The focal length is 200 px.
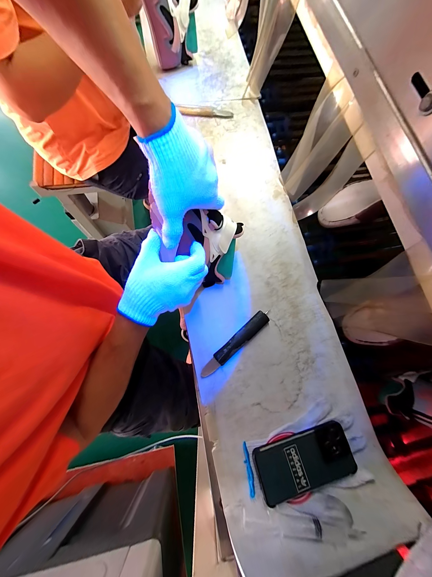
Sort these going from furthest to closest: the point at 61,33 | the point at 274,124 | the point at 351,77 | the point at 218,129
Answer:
the point at 274,124 → the point at 218,129 → the point at 351,77 → the point at 61,33

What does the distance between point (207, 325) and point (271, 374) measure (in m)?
0.156

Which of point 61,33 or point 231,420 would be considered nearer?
point 61,33

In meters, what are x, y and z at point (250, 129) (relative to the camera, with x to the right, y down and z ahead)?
(0.094, -0.437, 0.563)

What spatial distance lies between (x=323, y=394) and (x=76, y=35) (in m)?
0.573

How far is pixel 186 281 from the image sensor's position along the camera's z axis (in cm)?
31.2

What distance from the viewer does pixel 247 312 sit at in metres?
0.423

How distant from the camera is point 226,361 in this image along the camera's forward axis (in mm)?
394

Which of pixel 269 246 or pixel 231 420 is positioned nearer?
pixel 231 420

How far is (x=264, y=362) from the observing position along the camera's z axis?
40.3 cm

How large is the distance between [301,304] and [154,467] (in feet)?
2.993

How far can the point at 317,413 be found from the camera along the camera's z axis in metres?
0.375

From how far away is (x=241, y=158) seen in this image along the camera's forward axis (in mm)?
530

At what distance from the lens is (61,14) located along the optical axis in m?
0.174

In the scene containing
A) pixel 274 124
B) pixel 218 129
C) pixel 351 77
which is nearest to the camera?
pixel 351 77

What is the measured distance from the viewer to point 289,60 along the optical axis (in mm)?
737

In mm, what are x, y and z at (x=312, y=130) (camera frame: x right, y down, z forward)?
(185, -301, 392)

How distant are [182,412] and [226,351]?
0.831 ft

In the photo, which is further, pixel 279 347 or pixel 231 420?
pixel 279 347

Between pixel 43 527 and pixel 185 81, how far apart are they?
1.394 m

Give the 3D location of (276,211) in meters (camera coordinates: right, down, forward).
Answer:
(0.146, -0.185, 0.493)

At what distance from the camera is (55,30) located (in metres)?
0.187

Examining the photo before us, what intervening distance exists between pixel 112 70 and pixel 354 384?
1.862 ft
